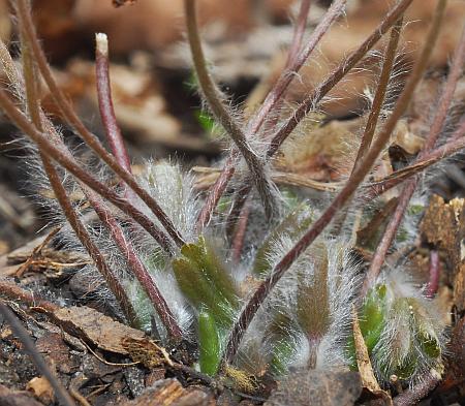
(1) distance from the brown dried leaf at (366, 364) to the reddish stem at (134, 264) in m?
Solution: Approx. 0.034 m.
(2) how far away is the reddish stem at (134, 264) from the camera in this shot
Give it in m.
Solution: Approx. 0.143 m.
